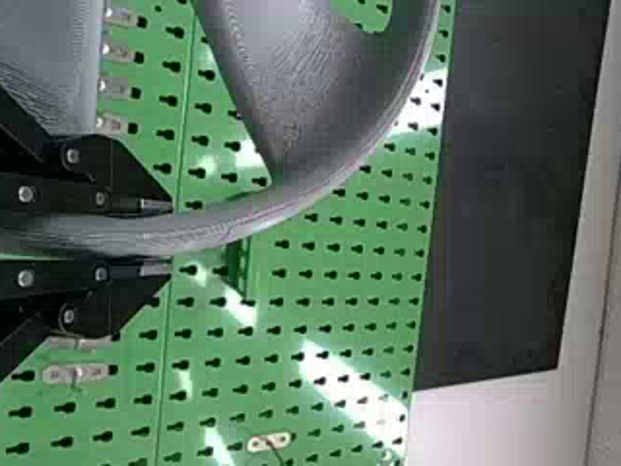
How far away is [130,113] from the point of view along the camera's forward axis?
0.607 metres

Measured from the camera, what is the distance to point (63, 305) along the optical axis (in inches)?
4.40

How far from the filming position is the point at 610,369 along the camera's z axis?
49.97 inches

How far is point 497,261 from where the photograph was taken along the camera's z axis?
103.8cm

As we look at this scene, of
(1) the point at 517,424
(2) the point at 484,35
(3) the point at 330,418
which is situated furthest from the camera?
(1) the point at 517,424

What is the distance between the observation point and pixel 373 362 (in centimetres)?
81.3

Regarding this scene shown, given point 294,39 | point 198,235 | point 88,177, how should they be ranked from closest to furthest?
point 88,177 → point 198,235 → point 294,39

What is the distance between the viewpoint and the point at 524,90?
1021 mm

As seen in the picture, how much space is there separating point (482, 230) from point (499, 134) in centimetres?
23.8

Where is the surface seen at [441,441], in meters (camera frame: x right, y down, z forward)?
(0.332, 0.528, 1.029)

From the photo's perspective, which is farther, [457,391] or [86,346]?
[457,391]

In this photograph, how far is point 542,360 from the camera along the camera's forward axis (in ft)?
3.772

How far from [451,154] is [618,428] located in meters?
1.067

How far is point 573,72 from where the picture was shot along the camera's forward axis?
1.093 m

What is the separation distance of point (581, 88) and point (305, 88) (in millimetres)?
1248

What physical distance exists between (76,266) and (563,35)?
51.58 inches

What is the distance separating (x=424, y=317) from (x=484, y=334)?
21.1cm

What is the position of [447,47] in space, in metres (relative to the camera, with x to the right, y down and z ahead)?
(0.277, -0.374, 0.829)

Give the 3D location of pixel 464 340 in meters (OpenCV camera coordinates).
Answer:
(0.383, 0.268, 1.013)

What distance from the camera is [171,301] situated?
647mm

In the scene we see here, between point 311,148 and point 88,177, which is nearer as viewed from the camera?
point 88,177

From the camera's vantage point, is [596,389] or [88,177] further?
[596,389]

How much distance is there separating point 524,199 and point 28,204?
1.147 m
